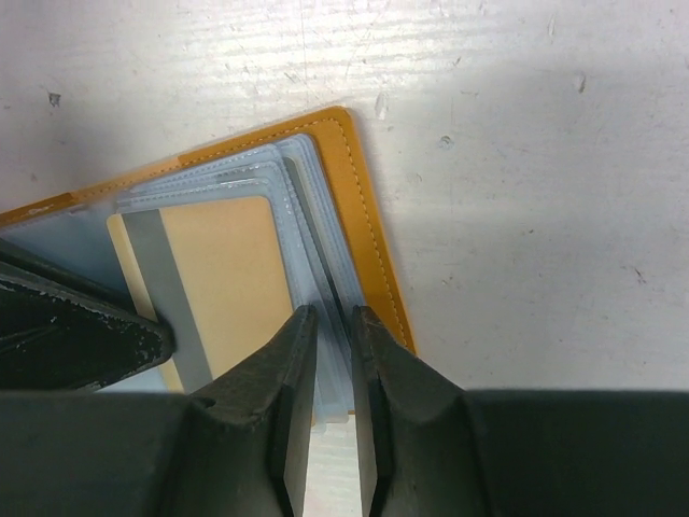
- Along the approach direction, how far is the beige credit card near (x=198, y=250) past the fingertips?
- Counting only the direction the gripper points, the beige credit card near (x=198, y=250) is ahead of the jaw tips by 0.7 inches.
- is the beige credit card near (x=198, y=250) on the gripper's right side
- No
